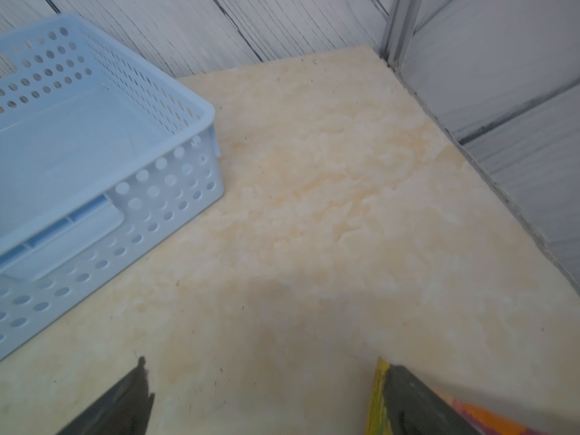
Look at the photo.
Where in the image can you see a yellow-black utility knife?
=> Not in frame.
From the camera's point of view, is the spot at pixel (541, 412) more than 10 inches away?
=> No.
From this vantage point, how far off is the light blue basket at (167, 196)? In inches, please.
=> 6.9
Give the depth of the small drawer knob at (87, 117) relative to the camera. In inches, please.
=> No small drawer knob visible.
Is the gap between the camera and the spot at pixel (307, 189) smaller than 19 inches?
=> Yes.
